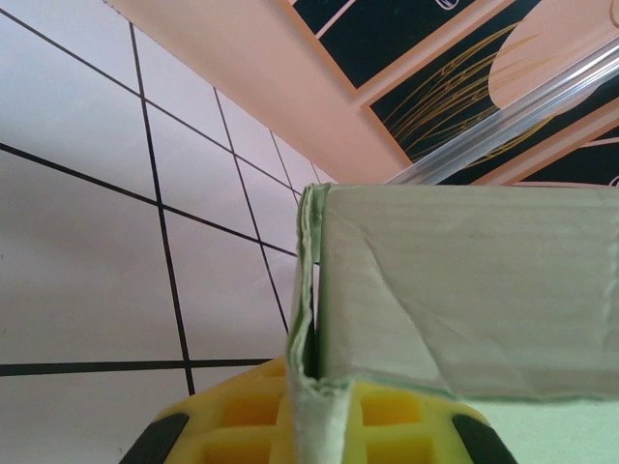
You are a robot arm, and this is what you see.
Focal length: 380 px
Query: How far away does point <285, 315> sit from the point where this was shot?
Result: 29.1 cm
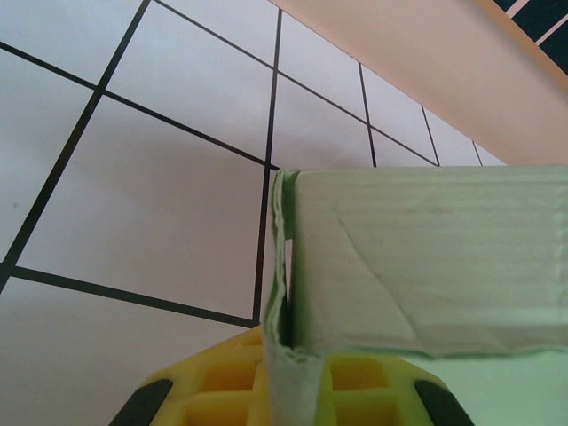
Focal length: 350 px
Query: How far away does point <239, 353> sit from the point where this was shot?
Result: 7.4 cm
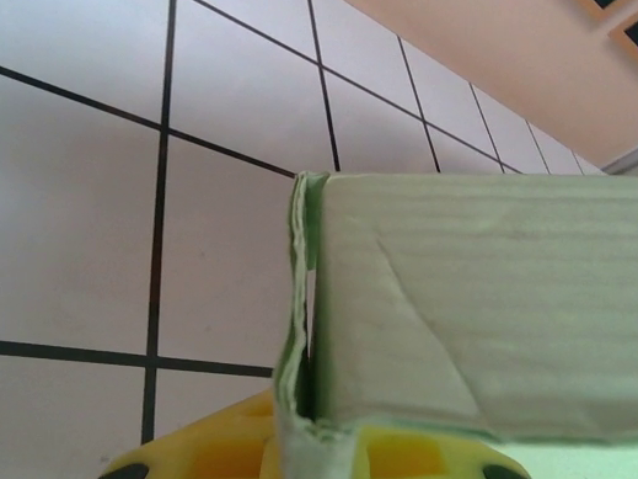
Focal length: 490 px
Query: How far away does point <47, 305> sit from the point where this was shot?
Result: 14.4 cm
